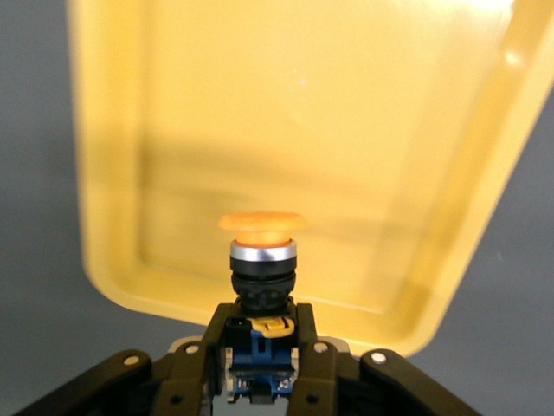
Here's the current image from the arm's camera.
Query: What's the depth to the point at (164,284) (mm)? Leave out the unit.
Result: 272
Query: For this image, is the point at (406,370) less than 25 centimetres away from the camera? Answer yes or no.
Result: yes
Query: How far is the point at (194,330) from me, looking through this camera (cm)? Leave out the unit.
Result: 30.6
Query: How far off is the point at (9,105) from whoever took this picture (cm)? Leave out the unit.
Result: 24.0
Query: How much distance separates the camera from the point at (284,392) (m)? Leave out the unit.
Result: 0.130
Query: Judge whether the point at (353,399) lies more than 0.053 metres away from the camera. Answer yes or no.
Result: yes
